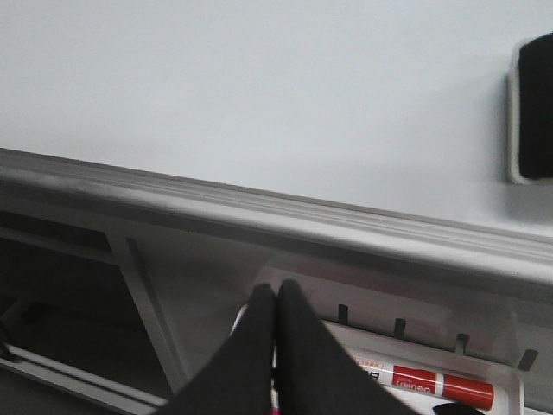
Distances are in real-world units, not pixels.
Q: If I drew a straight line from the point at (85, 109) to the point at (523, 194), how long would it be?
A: 237mm
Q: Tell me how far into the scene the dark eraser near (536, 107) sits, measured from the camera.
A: 167mm
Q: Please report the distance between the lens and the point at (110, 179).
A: 243mm
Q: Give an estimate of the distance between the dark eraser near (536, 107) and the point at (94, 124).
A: 226mm
